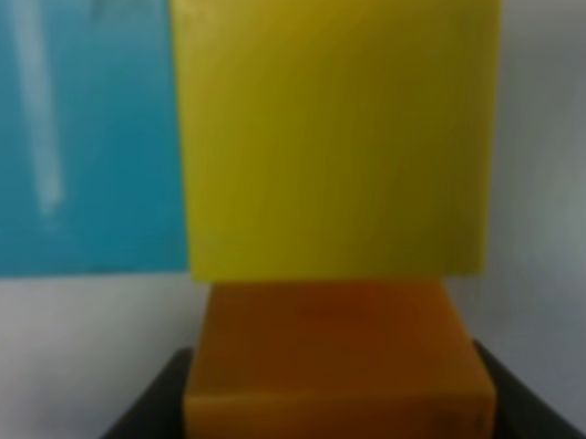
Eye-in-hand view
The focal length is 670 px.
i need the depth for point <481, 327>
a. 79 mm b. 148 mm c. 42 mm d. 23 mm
b
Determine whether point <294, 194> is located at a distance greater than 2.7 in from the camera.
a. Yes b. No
a
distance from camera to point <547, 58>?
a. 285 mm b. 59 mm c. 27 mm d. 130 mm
d
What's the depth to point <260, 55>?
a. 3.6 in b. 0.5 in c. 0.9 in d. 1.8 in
a
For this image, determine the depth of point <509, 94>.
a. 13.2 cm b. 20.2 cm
a
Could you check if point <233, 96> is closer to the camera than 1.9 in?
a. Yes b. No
b
